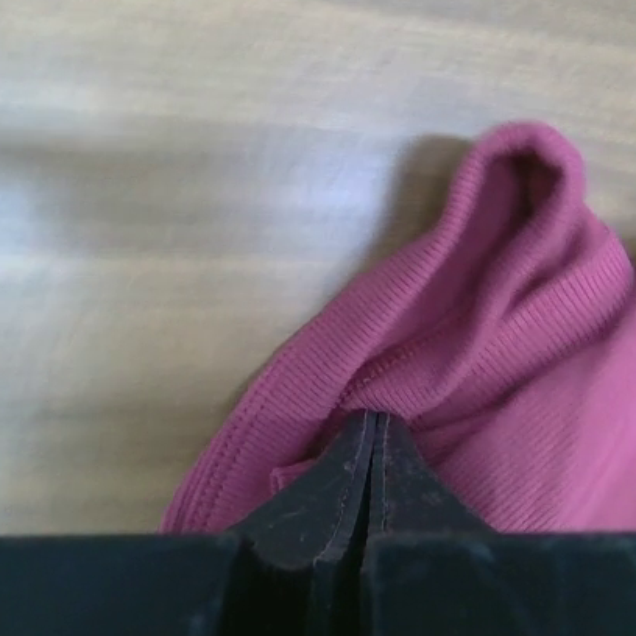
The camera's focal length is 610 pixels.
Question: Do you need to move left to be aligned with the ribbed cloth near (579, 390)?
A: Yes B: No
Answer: B

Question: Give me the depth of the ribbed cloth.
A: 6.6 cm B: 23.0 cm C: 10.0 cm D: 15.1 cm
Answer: D

